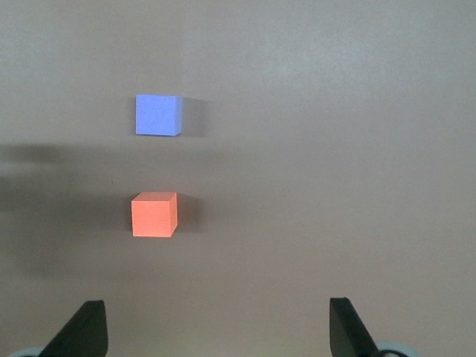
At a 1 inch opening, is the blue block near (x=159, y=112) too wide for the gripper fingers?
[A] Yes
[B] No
A
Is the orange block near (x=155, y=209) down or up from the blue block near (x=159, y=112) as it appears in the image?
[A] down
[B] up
A
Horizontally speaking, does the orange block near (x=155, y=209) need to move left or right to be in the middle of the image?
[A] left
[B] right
B
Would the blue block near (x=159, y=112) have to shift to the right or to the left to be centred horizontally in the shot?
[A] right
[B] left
A
